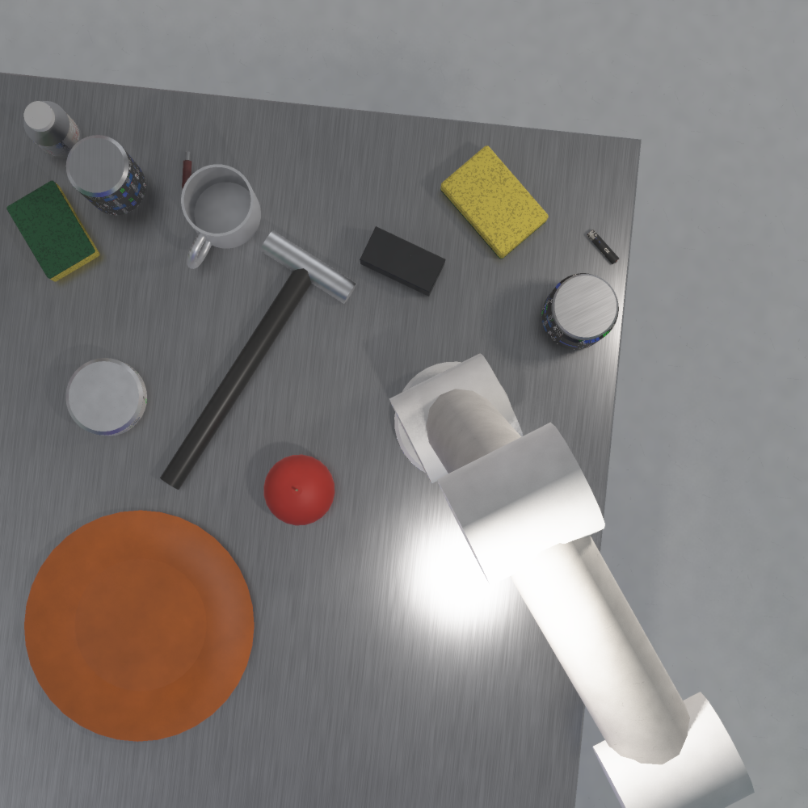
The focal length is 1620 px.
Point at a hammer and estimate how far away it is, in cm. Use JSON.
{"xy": [258, 346], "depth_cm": 177.9}
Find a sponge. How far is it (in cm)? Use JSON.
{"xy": [494, 202], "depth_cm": 178.3}
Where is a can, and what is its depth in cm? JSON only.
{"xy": [106, 174], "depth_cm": 169.1}
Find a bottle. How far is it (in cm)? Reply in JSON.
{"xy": [51, 128], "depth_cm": 171.7}
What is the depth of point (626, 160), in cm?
181.6
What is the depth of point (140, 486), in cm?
179.7
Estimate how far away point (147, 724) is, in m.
1.77
